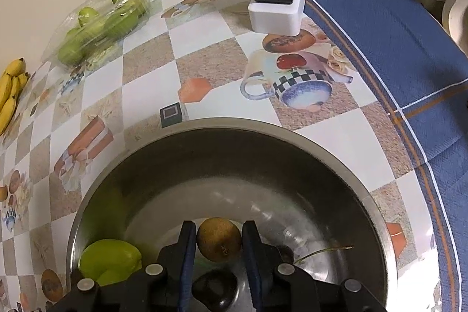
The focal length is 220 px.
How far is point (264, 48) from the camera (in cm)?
18.6
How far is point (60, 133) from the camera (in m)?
0.24
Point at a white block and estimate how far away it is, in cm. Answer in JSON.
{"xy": [277, 19], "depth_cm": 16.9}
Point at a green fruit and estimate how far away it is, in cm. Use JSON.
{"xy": [115, 256], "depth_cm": 13.9}
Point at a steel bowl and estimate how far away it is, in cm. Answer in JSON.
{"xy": [240, 170], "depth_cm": 15.3}
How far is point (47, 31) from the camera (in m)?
0.30
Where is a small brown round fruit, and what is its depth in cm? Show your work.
Pixel: (218, 234)
Edge pixels: (219, 217), (219, 262)
Size in pixels = 262 - 217 = 45 px
Actual size ≈ 2.6 cm
Depth = focal length × actual size / size in pixels = 220 × 2.6 / 45 = 12.7 cm
